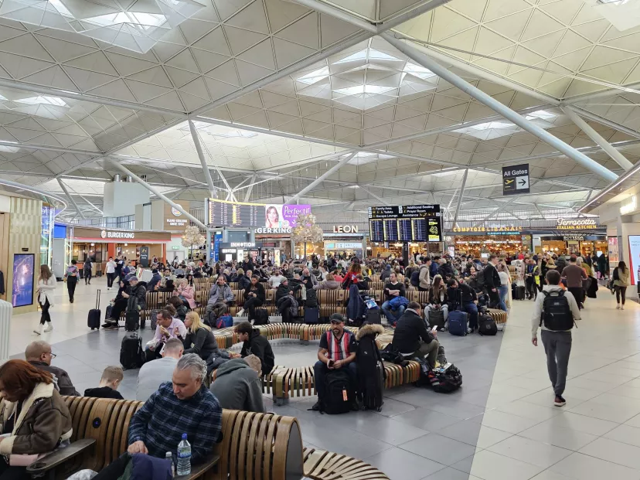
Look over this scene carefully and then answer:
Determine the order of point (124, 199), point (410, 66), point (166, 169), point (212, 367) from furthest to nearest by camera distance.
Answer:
1. point (166, 169)
2. point (124, 199)
3. point (410, 66)
4. point (212, 367)

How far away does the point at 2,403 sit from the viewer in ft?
10.4

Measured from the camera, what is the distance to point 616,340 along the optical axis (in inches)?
345

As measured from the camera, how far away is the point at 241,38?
13150mm

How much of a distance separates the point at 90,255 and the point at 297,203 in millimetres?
17520

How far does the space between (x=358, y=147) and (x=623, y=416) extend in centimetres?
2206

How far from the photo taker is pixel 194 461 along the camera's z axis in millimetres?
2611

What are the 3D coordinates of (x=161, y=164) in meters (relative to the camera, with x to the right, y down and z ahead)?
(-11.44, -5.48, 29.93)

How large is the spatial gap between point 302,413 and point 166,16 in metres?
12.4

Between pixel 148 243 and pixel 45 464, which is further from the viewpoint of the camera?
pixel 148 243

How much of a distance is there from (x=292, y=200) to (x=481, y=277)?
73.9 ft

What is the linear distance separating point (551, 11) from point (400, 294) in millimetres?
9270

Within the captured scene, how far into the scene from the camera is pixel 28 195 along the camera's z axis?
13.2 m

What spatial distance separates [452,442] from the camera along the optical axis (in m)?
4.22

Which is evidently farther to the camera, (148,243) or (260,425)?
(148,243)

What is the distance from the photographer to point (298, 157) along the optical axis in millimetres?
29887

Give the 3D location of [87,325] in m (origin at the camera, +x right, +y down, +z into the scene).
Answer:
(-6.23, 2.28, 11.03)

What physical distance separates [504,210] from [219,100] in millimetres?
51610

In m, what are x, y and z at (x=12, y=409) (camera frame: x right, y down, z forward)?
(-2.08, 1.14, 2.77)

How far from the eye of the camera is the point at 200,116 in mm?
19167

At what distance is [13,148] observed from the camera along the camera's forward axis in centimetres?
2714

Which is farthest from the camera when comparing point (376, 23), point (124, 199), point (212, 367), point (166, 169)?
point (166, 169)
